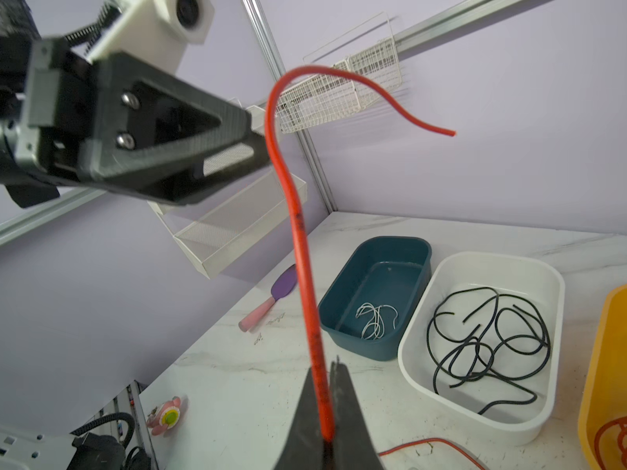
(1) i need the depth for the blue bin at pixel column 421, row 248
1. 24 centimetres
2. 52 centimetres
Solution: 2
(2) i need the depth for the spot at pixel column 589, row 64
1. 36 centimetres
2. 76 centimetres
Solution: 1
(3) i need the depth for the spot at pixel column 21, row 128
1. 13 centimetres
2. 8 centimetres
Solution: 1
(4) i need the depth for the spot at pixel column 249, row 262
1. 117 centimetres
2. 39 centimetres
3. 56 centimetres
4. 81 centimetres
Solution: 4
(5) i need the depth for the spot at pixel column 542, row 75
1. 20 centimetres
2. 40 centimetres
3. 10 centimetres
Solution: 2
